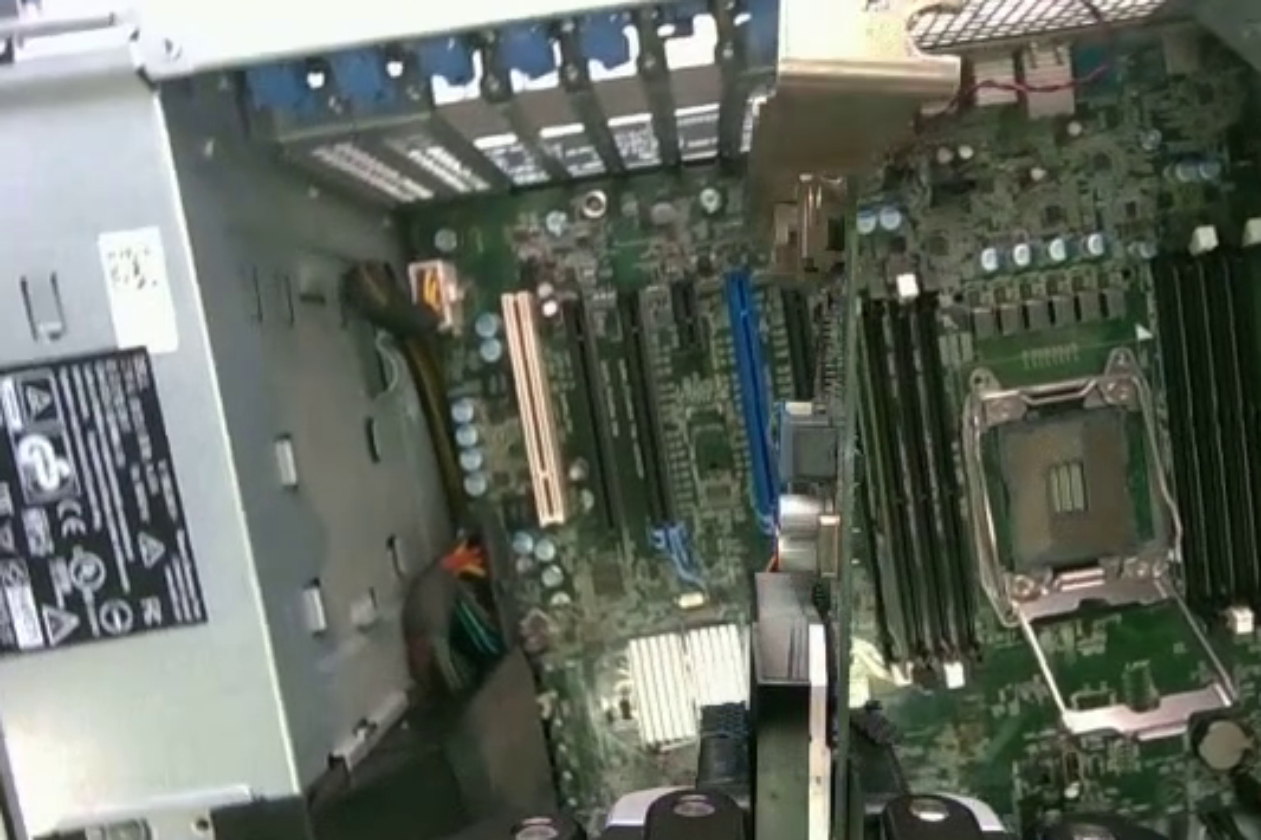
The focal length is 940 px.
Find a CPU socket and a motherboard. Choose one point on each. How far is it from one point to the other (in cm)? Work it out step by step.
CPU socket: at (1070, 488), depth ≈ 35.8 cm
Motherboard: at (1075, 559), depth ≈ 35.9 cm
Difference across the image ≈ 2.8 cm
Depth difference = 35.9 - 35.8 = 0.1 cm
Total distance = √(difference across the image² + depth difference²) = √(2.8² + 0.1²) = 2.8 cm
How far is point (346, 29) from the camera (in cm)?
19.3
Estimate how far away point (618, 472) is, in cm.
35.0
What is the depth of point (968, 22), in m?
0.288
